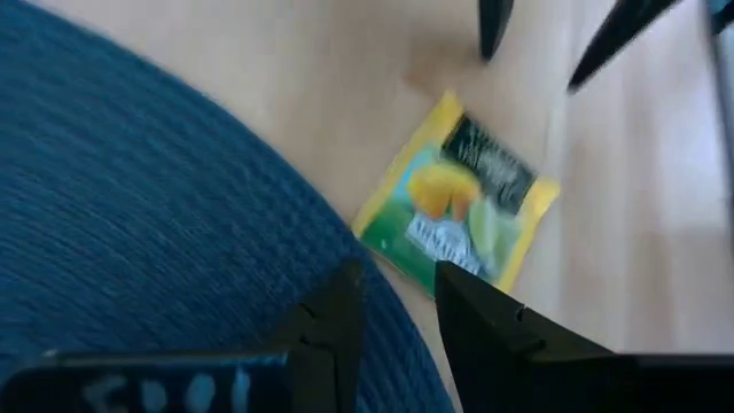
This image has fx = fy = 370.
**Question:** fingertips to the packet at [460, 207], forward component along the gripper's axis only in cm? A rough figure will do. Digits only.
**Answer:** 4

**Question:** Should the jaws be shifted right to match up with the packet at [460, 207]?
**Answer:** Yes.

